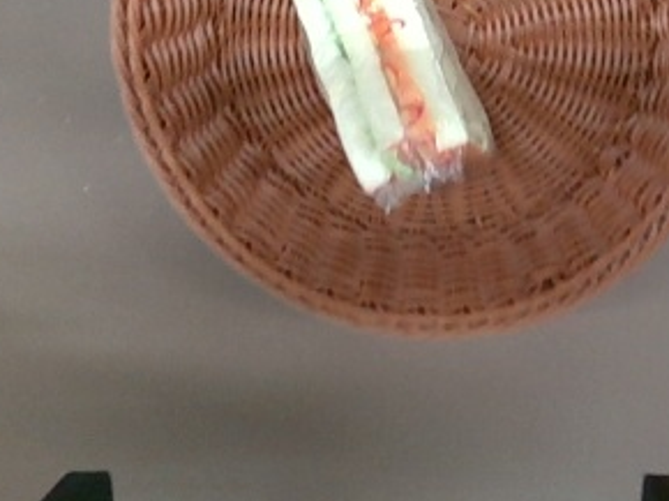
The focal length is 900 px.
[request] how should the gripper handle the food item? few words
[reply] Grip gently, avoid squashing it.
[request] The surface at column 307, row 483 — depth, in centimeters? Roughly is fine. Answer in JSON.
[reply] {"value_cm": 57}
[request] Depth of the sandwich at column 381, row 45 from the viewer, in centimeters? Roughly is fine. Answer in JSON.
[reply] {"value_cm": 36}
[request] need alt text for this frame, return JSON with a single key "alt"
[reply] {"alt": "A wrapped sandwich in a brown wicker basket on a grey surface"}
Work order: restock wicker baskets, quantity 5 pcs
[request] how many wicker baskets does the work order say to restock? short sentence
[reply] The work order says to restock 5 pcs.
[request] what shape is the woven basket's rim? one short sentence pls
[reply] The rim is round.
